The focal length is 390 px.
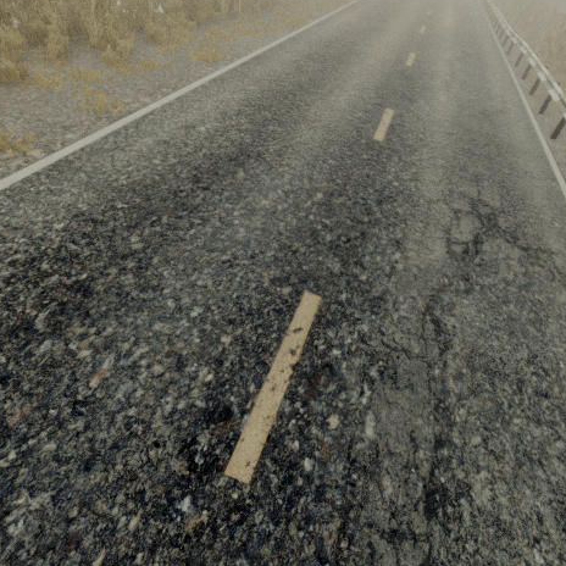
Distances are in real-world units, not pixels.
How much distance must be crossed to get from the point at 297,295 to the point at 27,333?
2165mm

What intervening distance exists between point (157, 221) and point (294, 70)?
6382mm

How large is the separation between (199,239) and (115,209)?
3.37ft

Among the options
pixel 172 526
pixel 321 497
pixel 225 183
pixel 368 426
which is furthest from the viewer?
pixel 225 183

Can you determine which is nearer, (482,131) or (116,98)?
(116,98)

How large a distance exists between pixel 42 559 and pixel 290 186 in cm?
420

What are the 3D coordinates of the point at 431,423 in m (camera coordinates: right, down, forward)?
(1.18, 1.11, 3.07)

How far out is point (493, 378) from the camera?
346 centimetres

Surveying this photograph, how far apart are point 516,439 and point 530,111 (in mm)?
10446

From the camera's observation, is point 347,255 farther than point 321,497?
Yes

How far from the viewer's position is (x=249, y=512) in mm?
2513

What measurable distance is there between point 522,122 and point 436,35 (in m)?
8.33

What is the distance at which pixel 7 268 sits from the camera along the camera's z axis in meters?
3.66

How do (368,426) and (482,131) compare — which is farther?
(482,131)

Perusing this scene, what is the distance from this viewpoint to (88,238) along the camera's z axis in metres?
4.03

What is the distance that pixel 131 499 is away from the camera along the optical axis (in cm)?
251

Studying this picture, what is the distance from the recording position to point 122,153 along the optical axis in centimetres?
527

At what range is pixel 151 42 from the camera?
916 centimetres

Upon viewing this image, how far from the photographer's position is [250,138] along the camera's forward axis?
19.7 feet

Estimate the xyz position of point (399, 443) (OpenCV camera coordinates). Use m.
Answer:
(0.88, 1.19, 2.93)

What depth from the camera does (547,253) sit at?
5.09 m

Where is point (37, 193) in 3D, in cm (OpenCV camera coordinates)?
(-264, -99, 448)

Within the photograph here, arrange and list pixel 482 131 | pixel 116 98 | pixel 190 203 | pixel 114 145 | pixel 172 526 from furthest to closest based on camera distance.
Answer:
pixel 482 131, pixel 116 98, pixel 114 145, pixel 190 203, pixel 172 526
